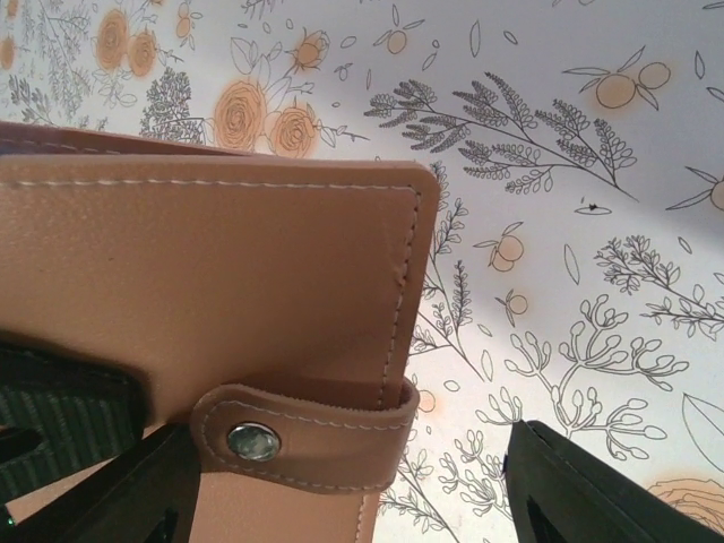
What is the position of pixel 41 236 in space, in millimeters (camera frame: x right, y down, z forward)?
(-44, -5, 65)

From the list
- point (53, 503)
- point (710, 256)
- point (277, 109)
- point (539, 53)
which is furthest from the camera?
point (277, 109)

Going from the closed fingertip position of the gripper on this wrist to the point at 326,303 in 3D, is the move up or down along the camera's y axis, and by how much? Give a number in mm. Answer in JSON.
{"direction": "up", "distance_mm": 30}

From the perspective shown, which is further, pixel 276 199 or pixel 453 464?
pixel 453 464

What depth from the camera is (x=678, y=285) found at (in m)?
0.150

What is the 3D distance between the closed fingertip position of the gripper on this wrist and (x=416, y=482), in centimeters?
12.0

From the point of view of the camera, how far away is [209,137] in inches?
10.64

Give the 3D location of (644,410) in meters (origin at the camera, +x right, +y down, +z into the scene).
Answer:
(0.090, 0.044, 0.155)

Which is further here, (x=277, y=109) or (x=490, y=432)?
(x=277, y=109)

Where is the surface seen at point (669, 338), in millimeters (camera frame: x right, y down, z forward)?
(95, 21, 152)

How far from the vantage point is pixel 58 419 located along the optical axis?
0.251ft

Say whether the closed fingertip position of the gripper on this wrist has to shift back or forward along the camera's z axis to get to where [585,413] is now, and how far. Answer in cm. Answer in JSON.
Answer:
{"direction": "forward", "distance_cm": 7.0}

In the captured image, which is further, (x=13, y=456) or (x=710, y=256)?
(x=710, y=256)

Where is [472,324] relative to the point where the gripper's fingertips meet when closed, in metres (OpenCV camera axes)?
(0.043, -0.015, 0.092)

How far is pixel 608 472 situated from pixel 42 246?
3.38 inches

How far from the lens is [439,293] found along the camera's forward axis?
19.4cm

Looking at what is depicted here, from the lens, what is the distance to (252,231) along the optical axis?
0.069 meters

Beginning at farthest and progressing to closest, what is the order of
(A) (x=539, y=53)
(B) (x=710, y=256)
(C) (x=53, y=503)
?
(A) (x=539, y=53), (B) (x=710, y=256), (C) (x=53, y=503)

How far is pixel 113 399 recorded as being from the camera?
7.8 centimetres

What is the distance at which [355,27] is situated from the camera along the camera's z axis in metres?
0.215

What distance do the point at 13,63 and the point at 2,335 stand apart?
46.5 cm

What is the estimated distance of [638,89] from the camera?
0.156m

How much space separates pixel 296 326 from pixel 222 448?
1.08 inches

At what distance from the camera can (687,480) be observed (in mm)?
149

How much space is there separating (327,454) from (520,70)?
15.2 cm
